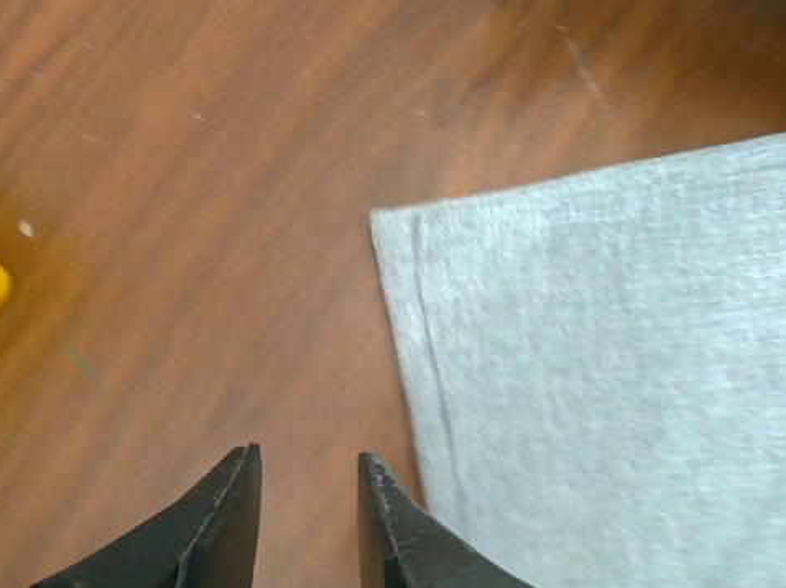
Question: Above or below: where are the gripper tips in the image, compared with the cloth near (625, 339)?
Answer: below

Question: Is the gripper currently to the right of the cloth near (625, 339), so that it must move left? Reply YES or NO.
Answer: NO

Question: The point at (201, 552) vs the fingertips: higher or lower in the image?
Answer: lower

